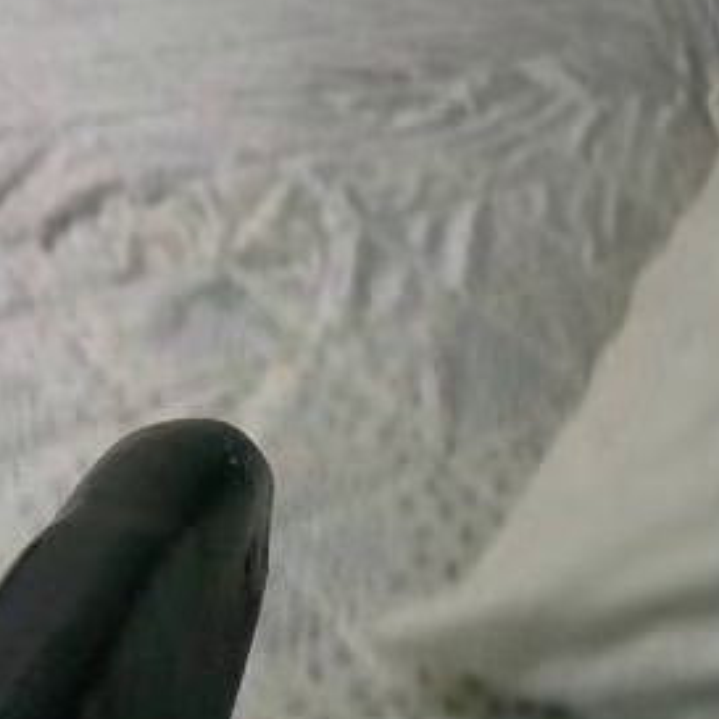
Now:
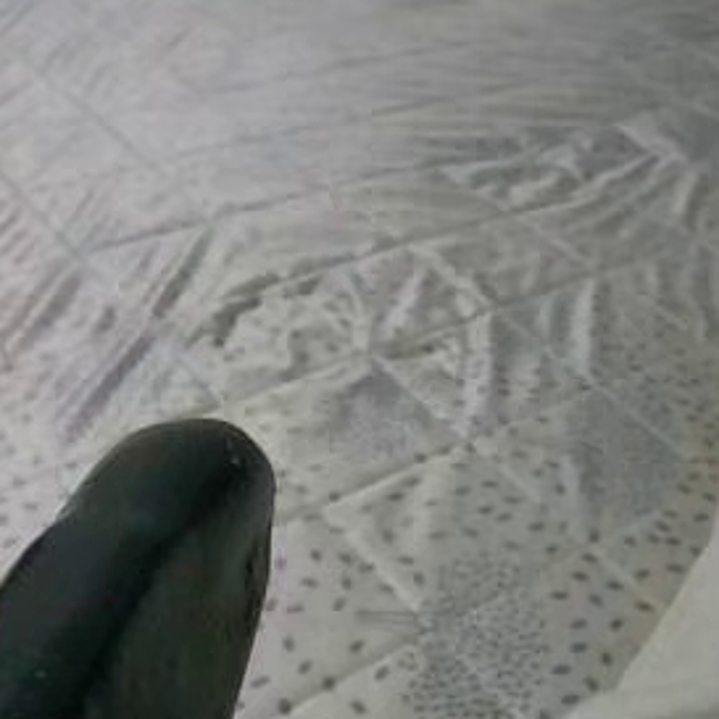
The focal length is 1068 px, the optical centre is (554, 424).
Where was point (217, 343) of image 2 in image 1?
[43, 246]
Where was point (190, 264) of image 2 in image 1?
[25, 170]
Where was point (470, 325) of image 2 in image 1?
[334, 238]
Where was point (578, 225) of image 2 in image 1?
[464, 149]
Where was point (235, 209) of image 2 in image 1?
[85, 120]
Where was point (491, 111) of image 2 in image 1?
[382, 44]
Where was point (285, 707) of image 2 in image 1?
hidden
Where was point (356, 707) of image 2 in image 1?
hidden
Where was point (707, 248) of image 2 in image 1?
[602, 178]
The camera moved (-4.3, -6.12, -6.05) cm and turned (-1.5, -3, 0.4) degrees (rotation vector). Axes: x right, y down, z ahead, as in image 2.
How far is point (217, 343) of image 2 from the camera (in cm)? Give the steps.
Same point in image 1: (43, 246)
Lens distortion: small
With the camera's turn undone = (43, 246) rotated by (1.5, 3, -0.4) degrees = (107, 225)
Parallax in y = 225 - 343 = -118 px
Pixels from centre = 225 - 424 = -199 px
Depth = (focal length · move down - pixels from centre · move ahead) / parallax = (1068 · (-6.12) - (-199) · (-6.05)) / (-118) = (-6536.16 - 1203.95) / (-118) = -7740.11 / (-118) = 65.6 cm
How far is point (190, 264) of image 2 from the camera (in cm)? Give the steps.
Same point in image 1: (25, 170)
Lens distortion: small
With the camera's turn undone = (25, 170) rotated by (1.5, 3, -0.4) degrees = (88, 150)
Parallax in y = 150 - 264 = -114 px
Pixels from centre = 150 - 424 = -274 px
Depth = (focal length · move down - pixels from centre · move ahead) / parallax = (1068 · (-6.12) - (-274) · (-6.05)) / (-114) = (-6536.16 - 1657.7) / (-114) = -8193.86 / (-114) = 71.9 cm
